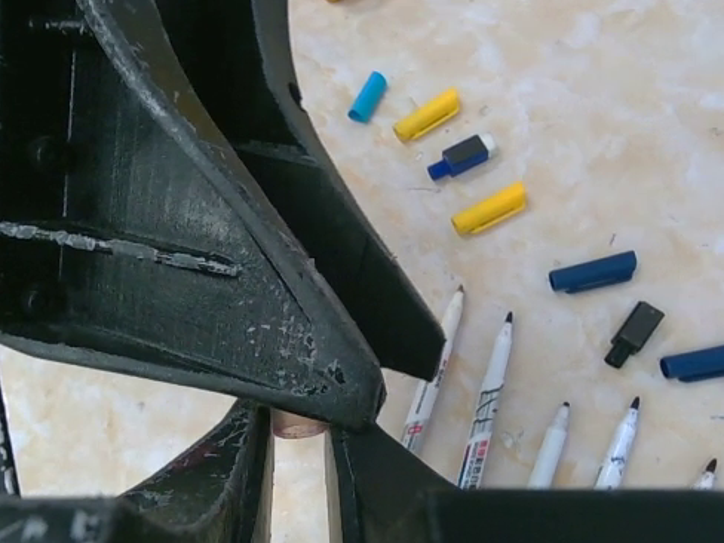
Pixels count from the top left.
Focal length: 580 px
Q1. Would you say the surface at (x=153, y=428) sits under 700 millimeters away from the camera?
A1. yep

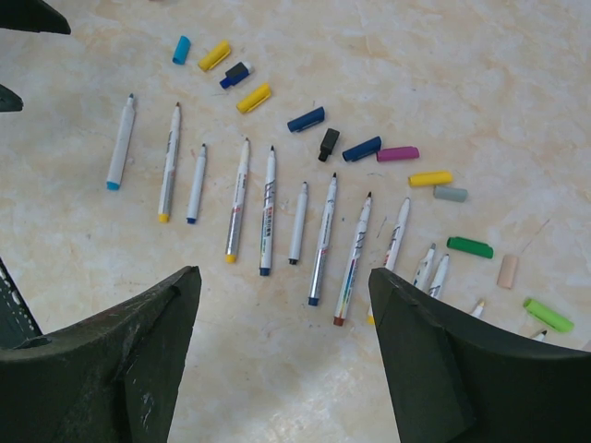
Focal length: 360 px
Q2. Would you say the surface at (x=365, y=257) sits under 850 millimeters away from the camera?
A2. yep

